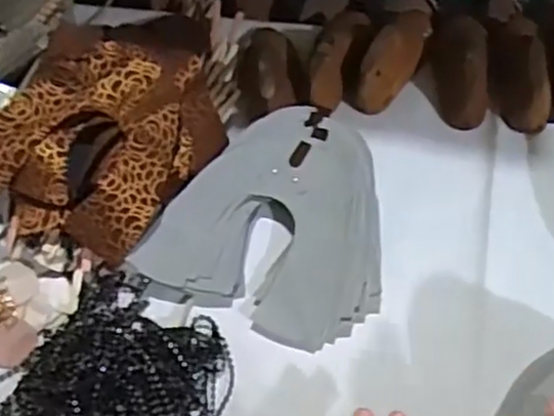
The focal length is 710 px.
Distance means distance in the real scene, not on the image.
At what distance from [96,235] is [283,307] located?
15.4 cm

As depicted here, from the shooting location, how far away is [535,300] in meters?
0.53

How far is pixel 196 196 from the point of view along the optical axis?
0.58 meters

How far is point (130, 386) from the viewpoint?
18.97 inches

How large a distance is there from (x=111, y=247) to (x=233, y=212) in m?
0.10

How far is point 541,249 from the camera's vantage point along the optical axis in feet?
1.85

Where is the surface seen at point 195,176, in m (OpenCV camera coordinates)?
(-0.068, -0.026, 0.589)

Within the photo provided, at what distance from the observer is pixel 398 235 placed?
0.57m

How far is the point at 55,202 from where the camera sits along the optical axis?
0.56 meters

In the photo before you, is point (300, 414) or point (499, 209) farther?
point (499, 209)

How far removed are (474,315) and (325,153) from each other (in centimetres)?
18.1

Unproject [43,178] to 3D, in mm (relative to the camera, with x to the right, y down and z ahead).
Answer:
(-183, -23, 552)

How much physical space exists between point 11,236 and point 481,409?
383 mm

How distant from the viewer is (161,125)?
0.56 m

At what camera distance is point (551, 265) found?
21.78 inches

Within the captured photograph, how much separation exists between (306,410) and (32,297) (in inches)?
9.02

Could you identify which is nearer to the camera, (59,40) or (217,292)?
(217,292)

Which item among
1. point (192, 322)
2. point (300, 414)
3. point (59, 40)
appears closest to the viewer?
point (300, 414)

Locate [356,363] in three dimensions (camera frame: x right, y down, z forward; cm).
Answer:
(5.8, 11.3, 51.4)

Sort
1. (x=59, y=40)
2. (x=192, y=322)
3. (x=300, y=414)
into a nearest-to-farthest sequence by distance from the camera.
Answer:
(x=300, y=414) → (x=192, y=322) → (x=59, y=40)

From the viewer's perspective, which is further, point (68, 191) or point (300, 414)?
point (68, 191)

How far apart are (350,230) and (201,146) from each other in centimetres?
14.5

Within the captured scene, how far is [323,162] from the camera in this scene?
0.60 meters
